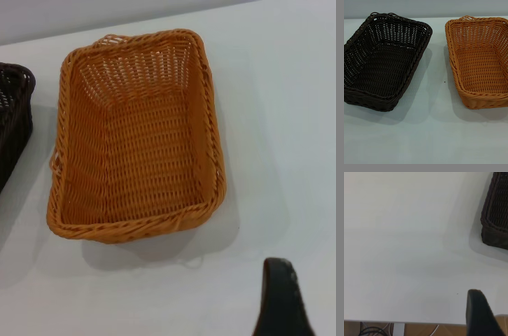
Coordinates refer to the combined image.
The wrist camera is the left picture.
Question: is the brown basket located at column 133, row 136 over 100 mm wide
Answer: Yes.

